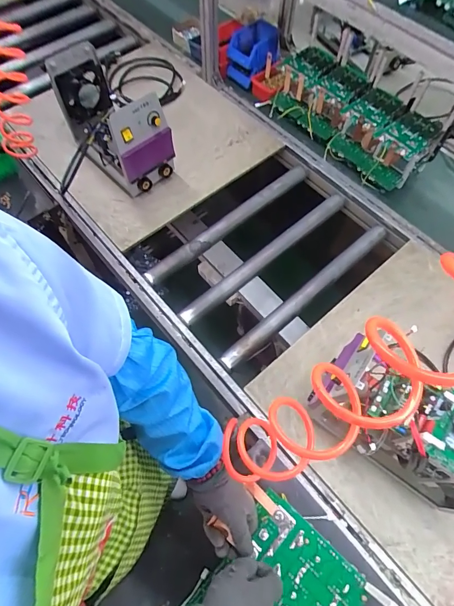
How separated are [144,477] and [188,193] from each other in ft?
2.419

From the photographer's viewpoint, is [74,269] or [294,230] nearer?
[74,269]

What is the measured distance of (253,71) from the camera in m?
1.144

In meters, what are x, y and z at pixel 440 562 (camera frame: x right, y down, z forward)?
(0.375, 0.455, 0.631)

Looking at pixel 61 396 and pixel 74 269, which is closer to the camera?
pixel 61 396

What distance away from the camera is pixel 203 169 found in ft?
3.398

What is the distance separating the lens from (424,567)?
24.72 inches

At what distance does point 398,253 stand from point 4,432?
3.031ft

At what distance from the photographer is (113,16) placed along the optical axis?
146.4cm

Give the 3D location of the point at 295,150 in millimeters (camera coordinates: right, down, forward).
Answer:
(209, -467, 1098)

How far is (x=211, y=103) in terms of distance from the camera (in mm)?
1197

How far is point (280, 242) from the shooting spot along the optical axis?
0.937 meters

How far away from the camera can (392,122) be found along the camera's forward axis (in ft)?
3.107

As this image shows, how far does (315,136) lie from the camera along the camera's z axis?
1075mm

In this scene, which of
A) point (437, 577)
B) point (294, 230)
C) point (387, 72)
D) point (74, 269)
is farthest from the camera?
point (387, 72)

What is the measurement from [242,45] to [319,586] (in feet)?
4.620

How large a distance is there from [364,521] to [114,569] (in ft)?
1.464

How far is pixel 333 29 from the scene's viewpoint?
1.252 m

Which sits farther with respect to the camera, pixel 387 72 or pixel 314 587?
pixel 387 72

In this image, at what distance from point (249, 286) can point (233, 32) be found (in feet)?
2.668

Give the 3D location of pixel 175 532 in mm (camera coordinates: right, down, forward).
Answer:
(-101, 450, 703)

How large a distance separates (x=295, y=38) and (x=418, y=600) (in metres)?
1.672

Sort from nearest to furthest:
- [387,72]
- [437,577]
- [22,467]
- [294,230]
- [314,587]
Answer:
1. [22,467]
2. [314,587]
3. [437,577]
4. [294,230]
5. [387,72]
